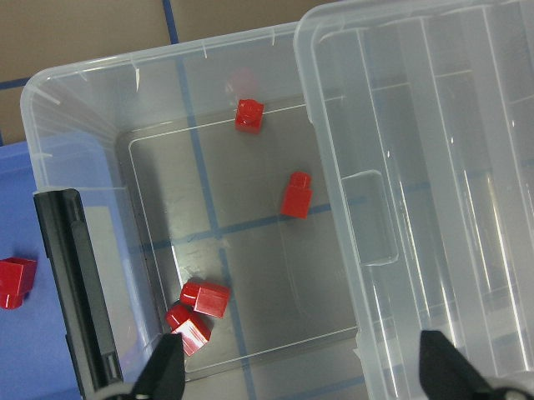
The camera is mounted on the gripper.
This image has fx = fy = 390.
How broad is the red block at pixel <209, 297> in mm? 35
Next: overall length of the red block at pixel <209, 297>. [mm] 57
